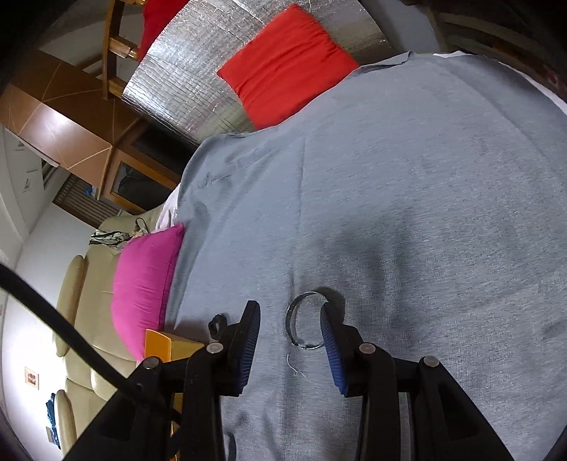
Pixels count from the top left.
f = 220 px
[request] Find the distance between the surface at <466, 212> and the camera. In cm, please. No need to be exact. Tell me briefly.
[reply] It's about 15 cm away.
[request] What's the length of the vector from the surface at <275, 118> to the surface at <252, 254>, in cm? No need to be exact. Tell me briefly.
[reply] Estimated: 47 cm.
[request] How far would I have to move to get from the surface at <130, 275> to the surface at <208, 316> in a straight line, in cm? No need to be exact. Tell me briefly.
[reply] Estimated: 33 cm.
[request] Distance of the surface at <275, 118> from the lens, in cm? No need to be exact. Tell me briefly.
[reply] Somewhere near 58 cm.
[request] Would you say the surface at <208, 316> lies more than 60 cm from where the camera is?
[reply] no
